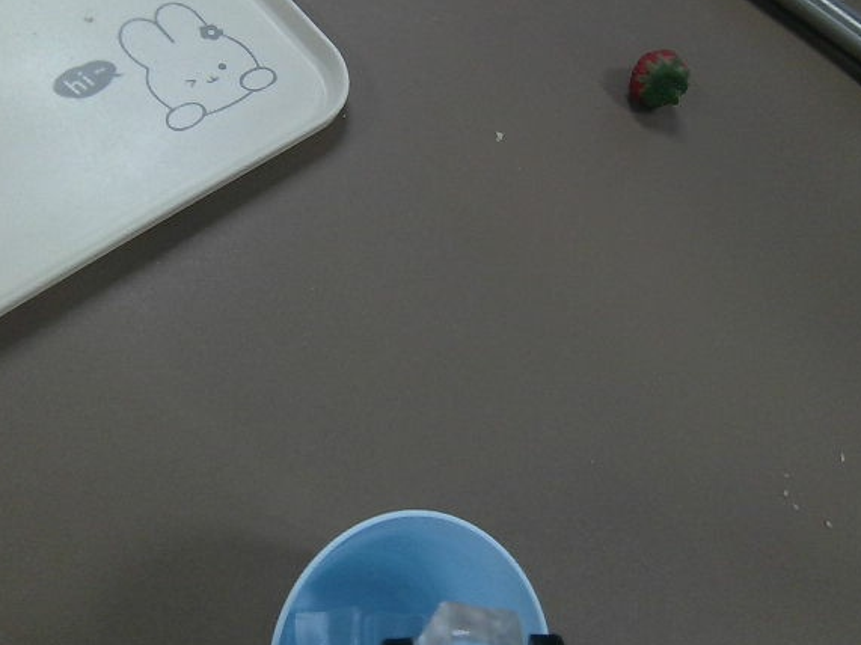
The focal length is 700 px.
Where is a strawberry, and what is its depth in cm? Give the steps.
Position in the image: (658, 77)
Edge pixels: (631, 79), (688, 79)
Size in the image = 688 − 631 = 57 px
Real size ≈ 3.1 cm
Depth = focal length × real size ÷ size in the image = 700 × 3.1 ÷ 57 = 38.1 cm
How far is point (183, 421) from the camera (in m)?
0.267
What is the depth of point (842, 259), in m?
0.410
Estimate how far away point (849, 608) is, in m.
0.320
